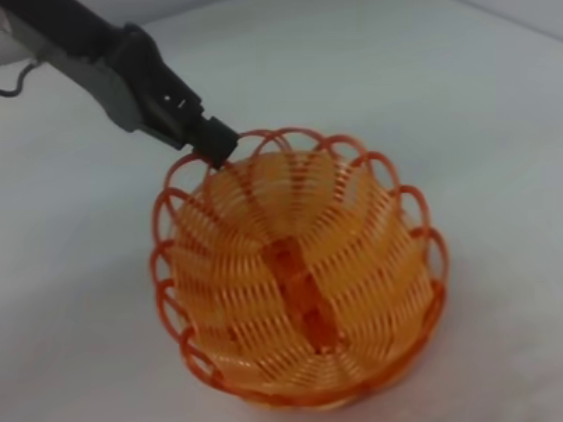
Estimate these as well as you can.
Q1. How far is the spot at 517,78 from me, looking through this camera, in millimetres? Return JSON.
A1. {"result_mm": 664}

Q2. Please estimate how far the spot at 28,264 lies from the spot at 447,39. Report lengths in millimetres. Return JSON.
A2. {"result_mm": 410}

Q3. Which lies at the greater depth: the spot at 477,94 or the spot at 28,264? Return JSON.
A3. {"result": "spot at 477,94"}

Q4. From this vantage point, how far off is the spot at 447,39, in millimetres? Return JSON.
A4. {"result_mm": 748}

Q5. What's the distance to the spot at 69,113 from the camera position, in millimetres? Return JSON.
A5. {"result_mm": 768}

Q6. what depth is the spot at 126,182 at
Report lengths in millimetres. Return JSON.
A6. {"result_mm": 637}

